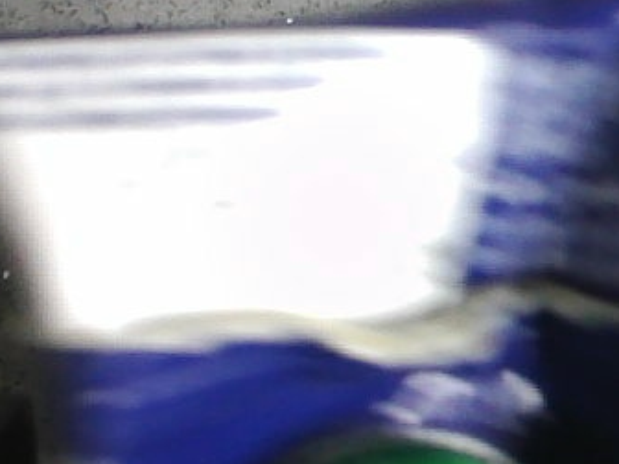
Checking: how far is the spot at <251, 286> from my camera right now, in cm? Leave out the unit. 8.9
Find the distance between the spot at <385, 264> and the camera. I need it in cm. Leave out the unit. 9.2
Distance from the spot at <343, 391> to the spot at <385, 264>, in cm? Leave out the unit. 1.3
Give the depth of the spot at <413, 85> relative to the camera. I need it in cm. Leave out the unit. 9.7
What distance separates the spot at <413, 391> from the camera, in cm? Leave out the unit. 9.0
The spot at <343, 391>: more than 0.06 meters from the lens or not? Yes
